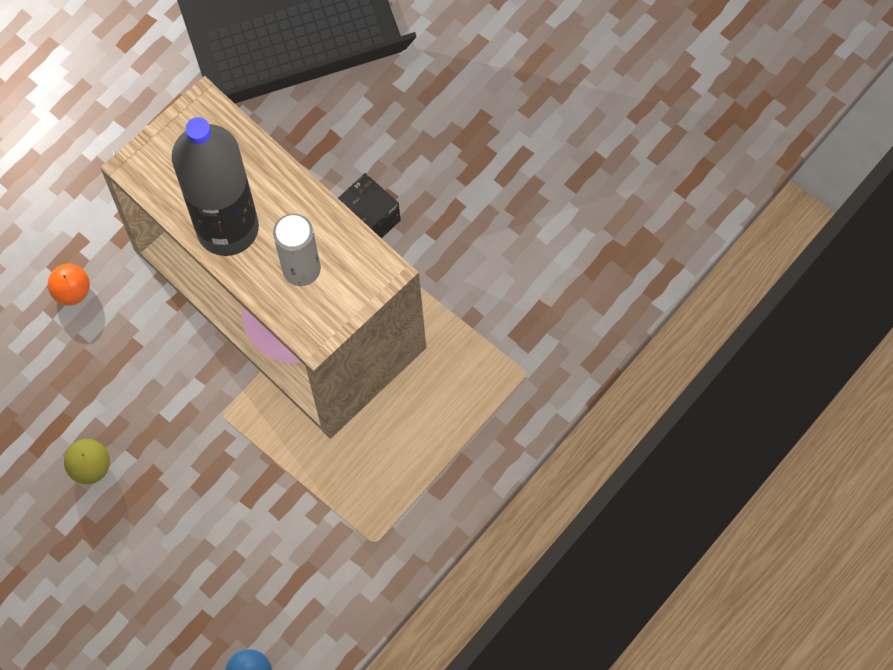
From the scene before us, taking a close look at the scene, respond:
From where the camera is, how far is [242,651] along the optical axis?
120.94 inches

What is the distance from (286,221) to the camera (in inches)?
113.54

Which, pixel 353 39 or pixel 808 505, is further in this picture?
pixel 808 505

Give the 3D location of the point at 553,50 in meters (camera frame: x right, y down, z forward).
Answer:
(0.169, -0.450, 3.453)

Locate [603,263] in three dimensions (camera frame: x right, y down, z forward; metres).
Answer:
(0.238, -0.109, 3.322)

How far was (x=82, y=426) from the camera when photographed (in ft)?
10.667

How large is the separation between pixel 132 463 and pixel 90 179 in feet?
1.542

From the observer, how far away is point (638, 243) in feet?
10.933

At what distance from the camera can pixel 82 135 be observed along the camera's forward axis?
342.2 cm

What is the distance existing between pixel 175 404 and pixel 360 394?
28.7 centimetres

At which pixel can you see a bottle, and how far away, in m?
[215, 187], 2.808 m

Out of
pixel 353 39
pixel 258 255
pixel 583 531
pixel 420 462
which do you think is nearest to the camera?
pixel 583 531

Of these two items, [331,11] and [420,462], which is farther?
[331,11]

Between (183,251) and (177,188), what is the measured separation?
0.934 feet

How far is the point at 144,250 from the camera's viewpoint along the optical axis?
3.327m

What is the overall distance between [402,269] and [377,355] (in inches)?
6.81

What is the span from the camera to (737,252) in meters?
4.311

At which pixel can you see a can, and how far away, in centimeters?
(297, 249), 287.3 centimeters

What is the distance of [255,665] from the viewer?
10.017 ft
